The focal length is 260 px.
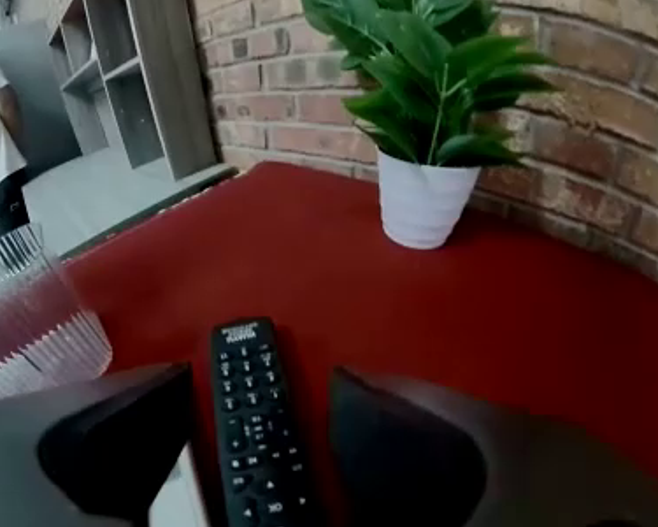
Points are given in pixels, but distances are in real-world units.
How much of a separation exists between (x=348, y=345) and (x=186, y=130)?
0.570m

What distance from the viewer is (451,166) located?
0.756 feet

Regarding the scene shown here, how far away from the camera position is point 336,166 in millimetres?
461

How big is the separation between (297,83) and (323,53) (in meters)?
0.073

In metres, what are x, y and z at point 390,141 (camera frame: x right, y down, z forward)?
(0.060, -0.110, 0.233)

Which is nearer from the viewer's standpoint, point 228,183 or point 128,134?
point 228,183

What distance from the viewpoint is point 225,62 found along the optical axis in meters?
0.425

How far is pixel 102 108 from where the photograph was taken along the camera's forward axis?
29.60 inches

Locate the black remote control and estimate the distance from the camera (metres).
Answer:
(262, 473), 0.113 metres

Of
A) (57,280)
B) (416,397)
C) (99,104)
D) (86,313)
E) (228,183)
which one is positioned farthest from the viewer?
(99,104)

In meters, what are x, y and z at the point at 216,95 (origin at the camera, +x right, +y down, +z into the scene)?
(-0.238, -0.383, 0.488)

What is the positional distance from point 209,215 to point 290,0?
37.3cm

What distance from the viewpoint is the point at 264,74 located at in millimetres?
412

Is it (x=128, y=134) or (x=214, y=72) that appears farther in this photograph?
(x=128, y=134)

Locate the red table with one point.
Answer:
(600, 324)

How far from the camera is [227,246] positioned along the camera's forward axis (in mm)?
293

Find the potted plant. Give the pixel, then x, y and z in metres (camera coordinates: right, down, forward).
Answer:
(425, 95), at (0.087, -0.135, 0.198)

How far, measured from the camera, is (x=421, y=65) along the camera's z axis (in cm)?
16.1

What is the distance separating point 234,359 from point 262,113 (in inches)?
18.89

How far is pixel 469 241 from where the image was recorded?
31.4 centimetres
